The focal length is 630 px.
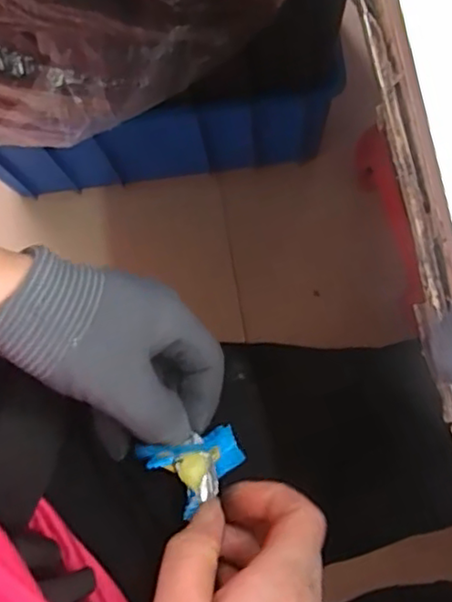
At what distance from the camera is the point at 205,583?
0.270 m

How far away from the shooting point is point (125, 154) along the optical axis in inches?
34.25

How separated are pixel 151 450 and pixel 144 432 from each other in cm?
2.5

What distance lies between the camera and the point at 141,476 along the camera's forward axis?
13.05 inches

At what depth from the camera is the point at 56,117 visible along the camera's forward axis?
0.584m

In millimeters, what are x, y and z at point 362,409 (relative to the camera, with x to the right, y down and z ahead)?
(90, 71, 414)

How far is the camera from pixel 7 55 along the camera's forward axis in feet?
1.647

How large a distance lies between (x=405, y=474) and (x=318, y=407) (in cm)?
6.8

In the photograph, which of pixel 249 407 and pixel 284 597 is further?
pixel 249 407

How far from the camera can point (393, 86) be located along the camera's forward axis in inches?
8.28

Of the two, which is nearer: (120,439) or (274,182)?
(120,439)

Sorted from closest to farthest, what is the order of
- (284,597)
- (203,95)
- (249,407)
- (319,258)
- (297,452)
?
1. (284,597)
2. (249,407)
3. (297,452)
4. (203,95)
5. (319,258)

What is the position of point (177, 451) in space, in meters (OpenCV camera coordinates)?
(-0.023, 0.073, 0.314)

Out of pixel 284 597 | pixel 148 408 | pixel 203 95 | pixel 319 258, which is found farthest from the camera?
pixel 319 258

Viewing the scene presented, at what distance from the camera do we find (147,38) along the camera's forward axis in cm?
51.4

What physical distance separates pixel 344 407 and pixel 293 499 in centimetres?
13.2

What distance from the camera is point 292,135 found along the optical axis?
89.0cm

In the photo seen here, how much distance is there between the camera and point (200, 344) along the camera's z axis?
1.029 ft

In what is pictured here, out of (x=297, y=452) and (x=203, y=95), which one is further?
(x=203, y=95)

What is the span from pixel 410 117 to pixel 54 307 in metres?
0.163

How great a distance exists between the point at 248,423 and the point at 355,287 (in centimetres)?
59.0

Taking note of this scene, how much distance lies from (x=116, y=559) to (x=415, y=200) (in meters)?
0.222

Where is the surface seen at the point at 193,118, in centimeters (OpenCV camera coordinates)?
(-3.9, -22.2, 75.5)
